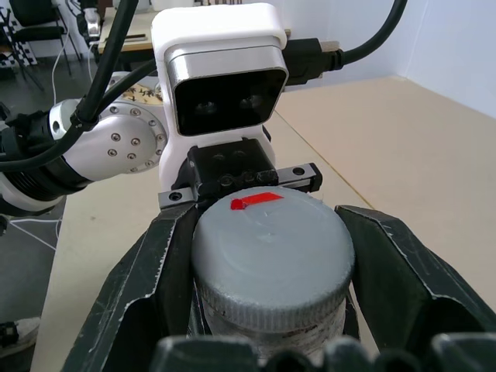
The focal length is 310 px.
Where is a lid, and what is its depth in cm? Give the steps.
Location: (271, 260)
Endpoints: (192, 259), (353, 259)
Span in the image = 353 - 192 = 161 px
Physical span ≈ 4.5 cm
Depth = focal length × physical span / span in the image = 310 × 4.5 / 161 = 8.7 cm
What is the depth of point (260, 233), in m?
0.091
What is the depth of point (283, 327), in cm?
7.5
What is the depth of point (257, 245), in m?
0.087
